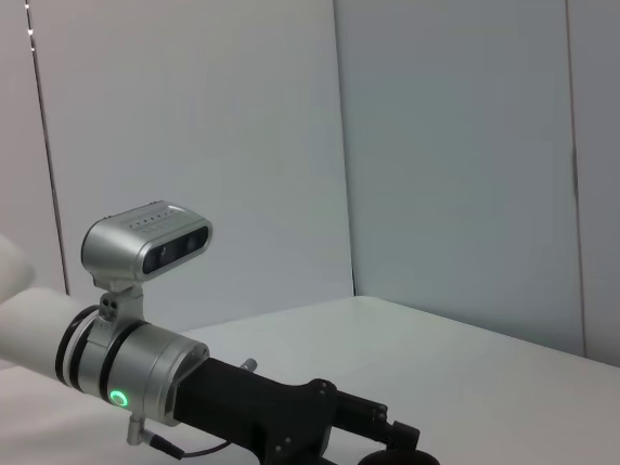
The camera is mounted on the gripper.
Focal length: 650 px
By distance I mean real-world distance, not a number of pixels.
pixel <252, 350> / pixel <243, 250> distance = 7.4in
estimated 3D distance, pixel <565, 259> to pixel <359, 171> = 14.1in
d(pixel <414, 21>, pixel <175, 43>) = 11.8in
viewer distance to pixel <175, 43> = 32.9in
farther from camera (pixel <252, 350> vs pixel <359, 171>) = pixel <359, 171>
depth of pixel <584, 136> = 24.8in
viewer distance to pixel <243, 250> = 36.0in
